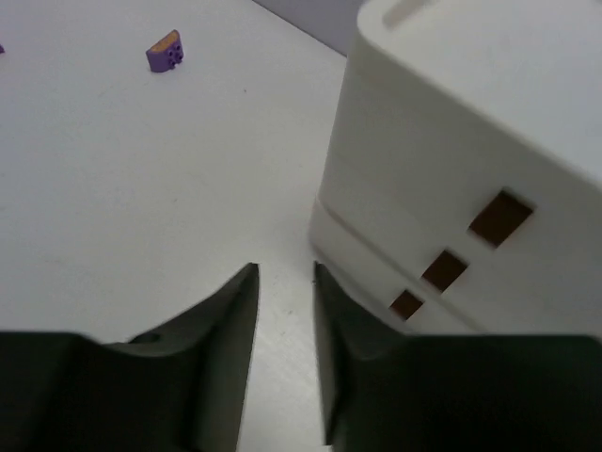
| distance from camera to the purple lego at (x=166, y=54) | 516 mm |
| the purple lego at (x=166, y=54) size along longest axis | 55 mm |
